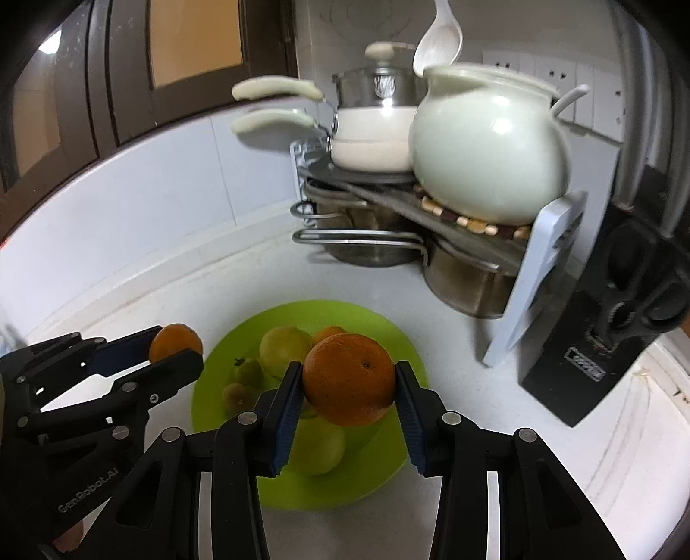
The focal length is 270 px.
<question>How wide is the larger orange @ (349, 379) where the fingers would close on it?</question>
<answer>I'd say 38 mm.</answer>
<question>Need depth of the larger orange @ (349, 379) from the camera.</question>
<answer>The depth is 98 mm.</answer>
